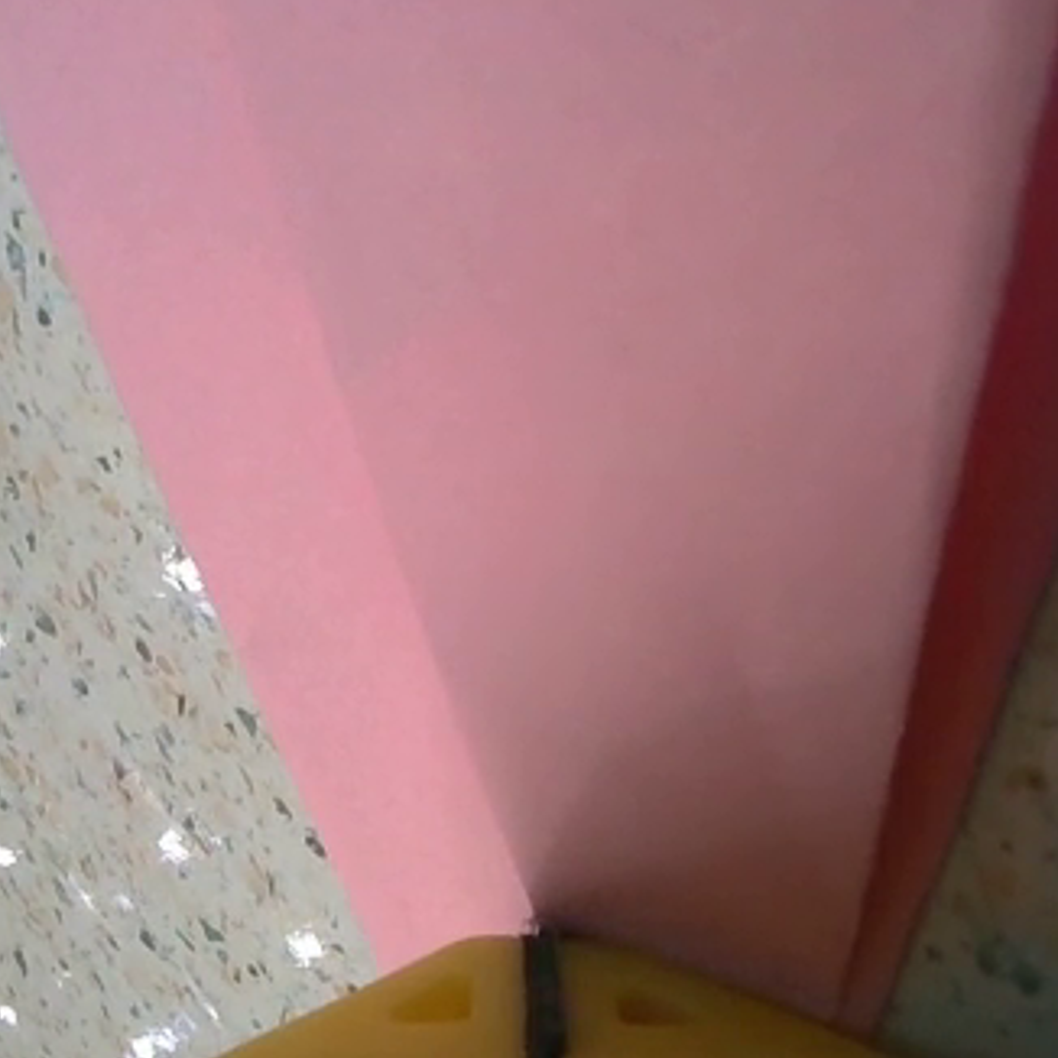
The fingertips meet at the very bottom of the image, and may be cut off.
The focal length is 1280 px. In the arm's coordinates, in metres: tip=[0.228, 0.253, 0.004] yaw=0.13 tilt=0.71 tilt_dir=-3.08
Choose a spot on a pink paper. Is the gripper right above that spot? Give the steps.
Pink paper: at (520, 134)
Where the gripper would land: (556, 1010)
Error right in the picture ≈ -0.001 m
Error up in the picture ≈ 0.062 m
Picture right, in the arm's axes = (cos(yaw), sin(yaw)) = (cos(0.13), sin(0.13)) = (0.992, 0.130)
Picture up, in the arm's axes = (-sin(yaw), cos(yaw)) = (-0.130, 0.992)
Move = error right × picture right + error up × picture up = -0.001 × (0.992, 0.130) + 0.062 × (-0.130, 0.992) = (-0.009, 0.061) m
Target = tip + move = (0.228, 0.253) + (-0.009, 0.061) = (0.219, 0.314) m
Length of the move = √((-0.009)² + 0.061²) = 0.062 m
Lined up (within 0.02 m)? 0.062 ≥ 0.02, so no
